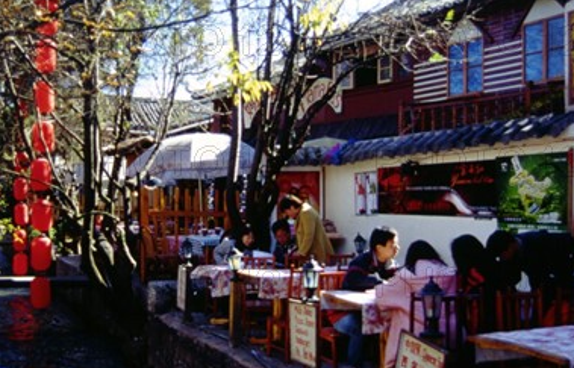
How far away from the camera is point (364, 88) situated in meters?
19.3

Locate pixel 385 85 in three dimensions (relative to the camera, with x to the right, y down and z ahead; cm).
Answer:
(246, -248, 1869)

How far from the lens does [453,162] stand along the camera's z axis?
600 inches

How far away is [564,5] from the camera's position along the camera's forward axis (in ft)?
44.0

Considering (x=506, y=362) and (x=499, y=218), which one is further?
(x=499, y=218)

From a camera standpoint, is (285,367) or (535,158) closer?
(285,367)

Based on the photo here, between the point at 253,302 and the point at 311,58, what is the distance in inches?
173

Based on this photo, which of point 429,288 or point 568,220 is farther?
point 568,220

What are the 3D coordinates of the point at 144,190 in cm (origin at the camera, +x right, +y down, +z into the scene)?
(-269, 11, 1357)

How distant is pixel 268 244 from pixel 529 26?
266 inches

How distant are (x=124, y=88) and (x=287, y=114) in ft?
10.3

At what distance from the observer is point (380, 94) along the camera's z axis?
18.9m

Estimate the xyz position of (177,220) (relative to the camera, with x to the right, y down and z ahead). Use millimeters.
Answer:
(-2078, 693, 13745)

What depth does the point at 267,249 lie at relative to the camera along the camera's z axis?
14.1m

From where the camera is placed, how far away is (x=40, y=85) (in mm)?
10525

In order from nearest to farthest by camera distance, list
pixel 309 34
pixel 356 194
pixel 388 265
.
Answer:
pixel 388 265, pixel 309 34, pixel 356 194

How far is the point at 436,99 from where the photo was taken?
56.4ft

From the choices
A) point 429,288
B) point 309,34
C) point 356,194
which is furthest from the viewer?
point 356,194

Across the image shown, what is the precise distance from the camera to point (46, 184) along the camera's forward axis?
11.3 meters

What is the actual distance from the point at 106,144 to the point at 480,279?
1500 centimetres

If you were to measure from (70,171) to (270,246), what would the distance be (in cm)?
659

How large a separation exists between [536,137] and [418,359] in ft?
24.8

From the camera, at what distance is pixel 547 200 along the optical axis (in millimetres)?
12946
